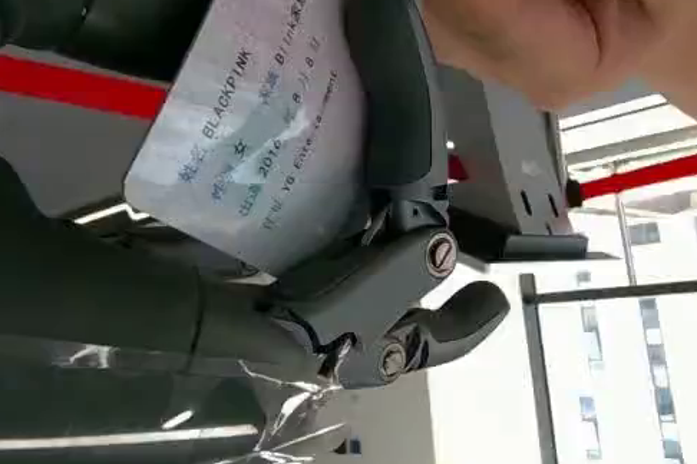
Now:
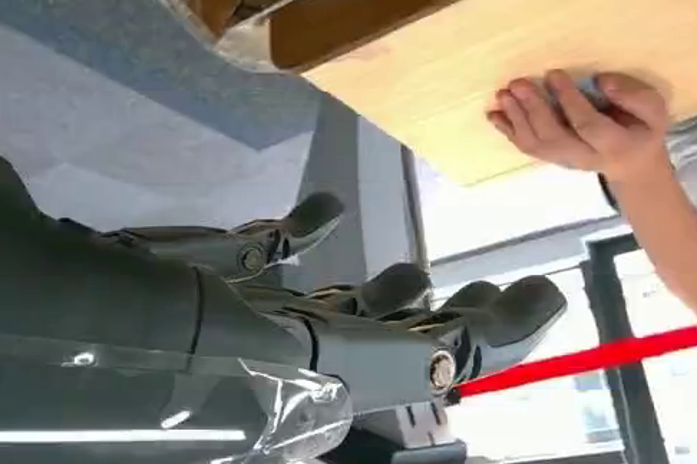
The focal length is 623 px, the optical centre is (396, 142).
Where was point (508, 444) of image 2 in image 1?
[634, 268]
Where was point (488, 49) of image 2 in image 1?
out of view
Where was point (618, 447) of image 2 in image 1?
out of view
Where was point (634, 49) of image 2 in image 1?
out of view
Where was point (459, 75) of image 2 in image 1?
out of view
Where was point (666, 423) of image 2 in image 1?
out of view
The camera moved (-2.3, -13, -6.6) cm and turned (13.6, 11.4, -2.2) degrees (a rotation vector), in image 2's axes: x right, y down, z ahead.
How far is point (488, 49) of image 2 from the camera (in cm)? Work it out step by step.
Match in image 1: out of view, so can't triangulate
Estimated depth ≈ 43.4 cm
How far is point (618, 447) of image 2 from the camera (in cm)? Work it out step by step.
Match in image 1: out of view, so can't triangulate
Estimated depth ≈ 319.4 cm
